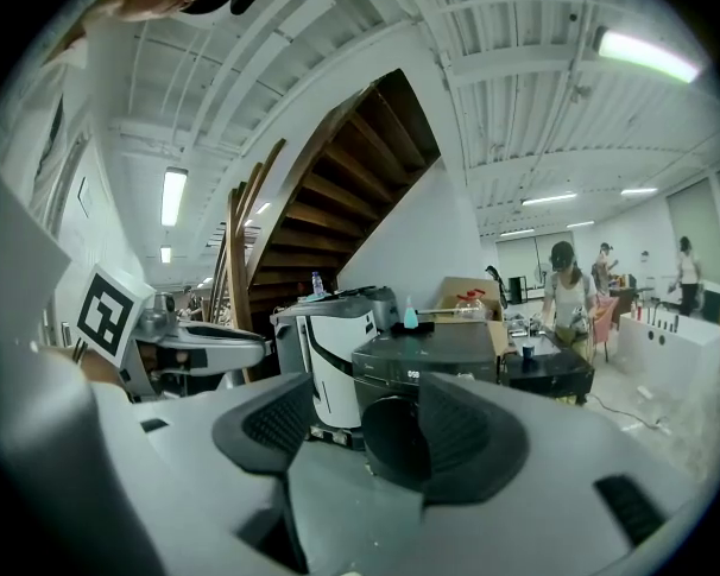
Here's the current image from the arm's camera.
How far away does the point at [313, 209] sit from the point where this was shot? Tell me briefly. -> Approximately 1.52 m.
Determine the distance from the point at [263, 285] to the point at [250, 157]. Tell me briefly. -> About 1.31 m.
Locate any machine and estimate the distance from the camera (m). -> [423, 354], 0.66 m
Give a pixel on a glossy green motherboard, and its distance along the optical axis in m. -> I can't tell, because I don't see any glossy green motherboard.
